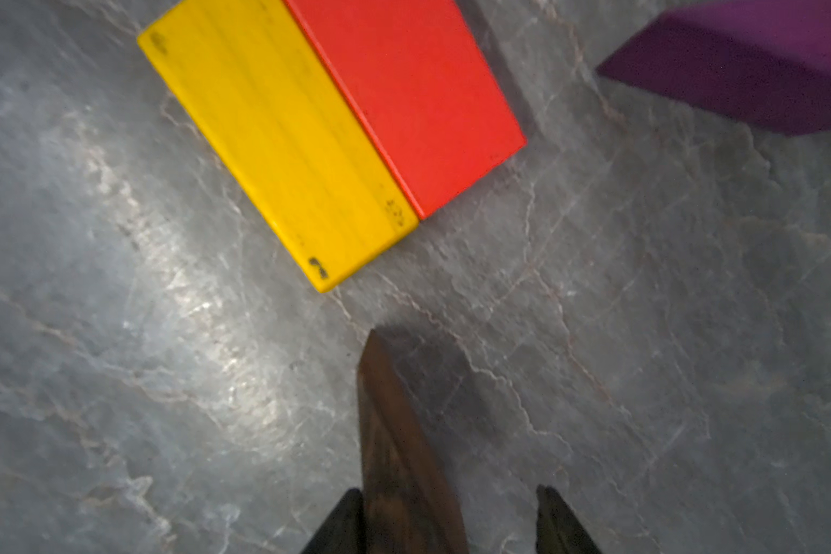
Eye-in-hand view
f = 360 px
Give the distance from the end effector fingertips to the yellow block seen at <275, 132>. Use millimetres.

95 millimeters.

